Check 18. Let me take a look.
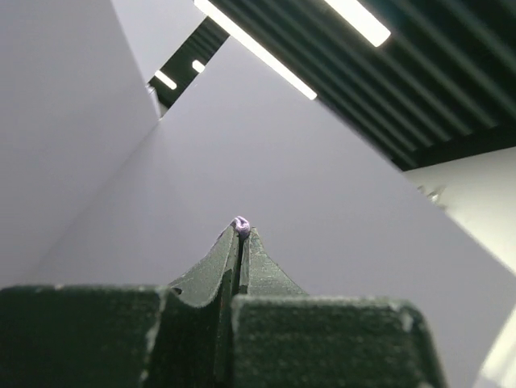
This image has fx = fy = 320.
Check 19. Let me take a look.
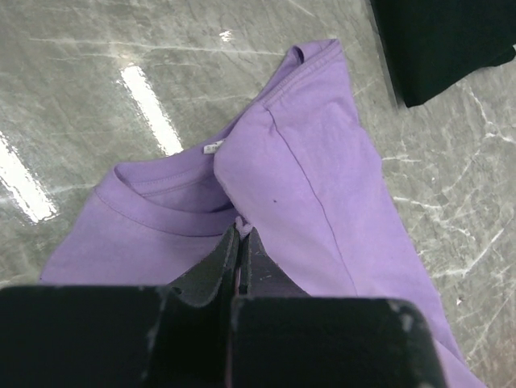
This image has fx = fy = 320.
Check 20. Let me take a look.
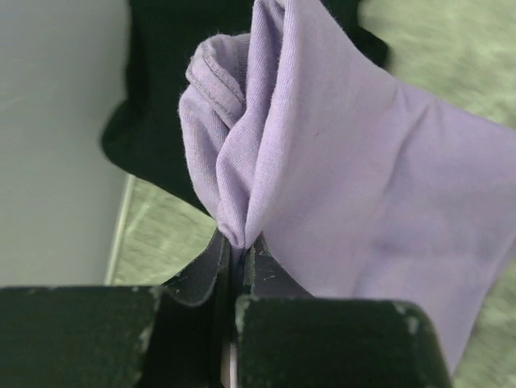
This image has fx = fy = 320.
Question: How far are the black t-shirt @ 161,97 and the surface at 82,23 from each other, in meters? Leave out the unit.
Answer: 0.11

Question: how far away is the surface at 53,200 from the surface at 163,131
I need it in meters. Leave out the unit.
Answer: 0.16

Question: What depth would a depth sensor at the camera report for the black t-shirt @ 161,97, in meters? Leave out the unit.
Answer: 0.32

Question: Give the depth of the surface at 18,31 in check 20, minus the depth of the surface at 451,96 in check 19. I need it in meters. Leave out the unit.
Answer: -0.09

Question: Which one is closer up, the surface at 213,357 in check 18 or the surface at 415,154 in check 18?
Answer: surface at 213,357 in check 18

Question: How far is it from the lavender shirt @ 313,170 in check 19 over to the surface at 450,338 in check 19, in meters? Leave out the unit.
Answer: 0.30

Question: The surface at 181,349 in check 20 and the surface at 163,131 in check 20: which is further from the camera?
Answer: surface at 163,131 in check 20

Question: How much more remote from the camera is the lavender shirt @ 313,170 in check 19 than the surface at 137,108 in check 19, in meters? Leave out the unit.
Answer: 0.05

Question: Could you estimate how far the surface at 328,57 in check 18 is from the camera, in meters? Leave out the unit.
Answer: 3.46

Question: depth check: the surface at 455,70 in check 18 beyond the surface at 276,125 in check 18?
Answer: Yep

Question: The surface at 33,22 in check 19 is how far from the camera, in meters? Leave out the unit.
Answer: 0.20

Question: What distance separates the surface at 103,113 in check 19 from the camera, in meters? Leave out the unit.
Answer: 0.22

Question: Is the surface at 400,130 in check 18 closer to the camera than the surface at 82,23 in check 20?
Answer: Nope

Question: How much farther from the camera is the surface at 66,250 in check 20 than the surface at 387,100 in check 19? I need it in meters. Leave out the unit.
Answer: 0.06

